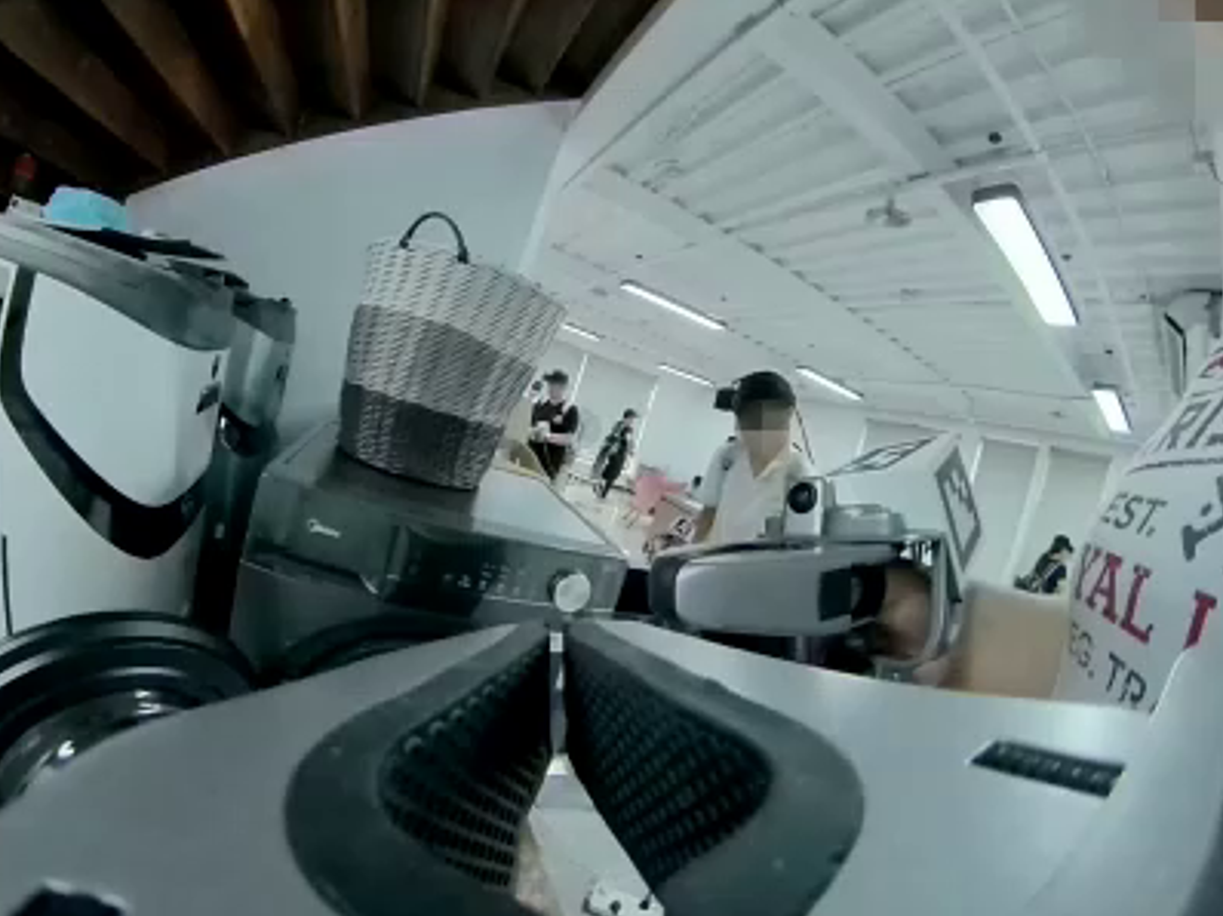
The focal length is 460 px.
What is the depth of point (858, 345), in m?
4.025
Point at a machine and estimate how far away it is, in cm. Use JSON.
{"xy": [118, 422], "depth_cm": 57.7}
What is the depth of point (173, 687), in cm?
40.1
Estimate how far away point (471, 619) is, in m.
0.647
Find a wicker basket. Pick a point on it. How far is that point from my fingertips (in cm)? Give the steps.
Where the fingertips would meet: at (576, 611), depth: about 11.0 cm
Wicker basket: at (453, 333), depth: about 78.8 cm
Ahead = object depth - fingertip depth = 78.8 - 11.0 = 67.8 cm
Right of the fingertips: about -16.5 cm
Down from the fingertips: about -16.6 cm
Total distance = sqrt(ahead^2 + right^2 + down^2) = sqrt(67.8^2 + (-16.5)^2 + (-16.6)^2) = 71.7 cm
